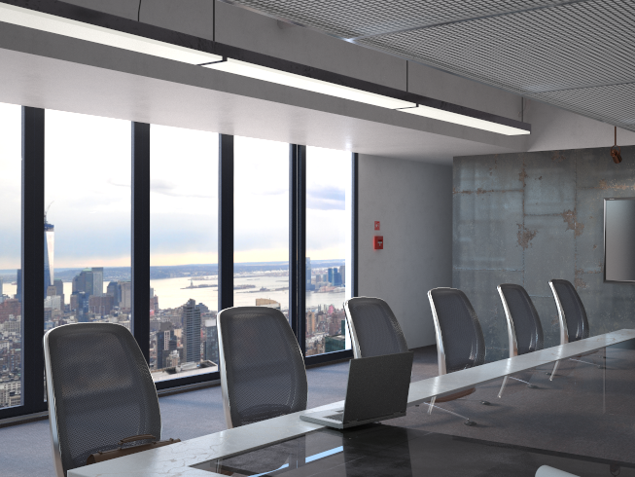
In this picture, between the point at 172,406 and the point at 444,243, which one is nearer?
the point at 172,406

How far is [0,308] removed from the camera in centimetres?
695

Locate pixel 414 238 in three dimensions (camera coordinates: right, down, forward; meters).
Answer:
(1.33, -0.01, 11.81)

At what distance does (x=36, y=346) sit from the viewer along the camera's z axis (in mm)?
7193

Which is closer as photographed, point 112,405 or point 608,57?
point 112,405

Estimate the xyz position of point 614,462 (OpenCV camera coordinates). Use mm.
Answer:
(994, 751, 2873)

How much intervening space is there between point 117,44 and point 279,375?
1804 mm

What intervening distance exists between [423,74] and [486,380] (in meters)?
4.48

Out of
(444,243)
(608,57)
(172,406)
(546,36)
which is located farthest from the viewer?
(444,243)

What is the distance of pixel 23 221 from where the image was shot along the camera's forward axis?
710 cm

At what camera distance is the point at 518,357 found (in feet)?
17.7

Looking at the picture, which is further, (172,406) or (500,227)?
(500,227)

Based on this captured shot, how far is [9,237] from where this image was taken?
701 centimetres

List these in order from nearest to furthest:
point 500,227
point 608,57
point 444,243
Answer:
1. point 608,57
2. point 500,227
3. point 444,243

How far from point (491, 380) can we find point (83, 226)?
14.2ft

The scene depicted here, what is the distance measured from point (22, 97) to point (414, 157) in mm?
5711

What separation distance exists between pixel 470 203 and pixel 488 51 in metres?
7.10

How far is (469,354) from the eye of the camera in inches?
224

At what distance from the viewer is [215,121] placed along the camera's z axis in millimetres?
7705

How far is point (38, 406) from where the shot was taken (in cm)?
721

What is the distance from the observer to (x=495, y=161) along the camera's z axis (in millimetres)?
10540

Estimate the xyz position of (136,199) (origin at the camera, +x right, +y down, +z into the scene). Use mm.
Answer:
(-1677, -365, 8030)

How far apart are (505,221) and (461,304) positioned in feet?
16.1
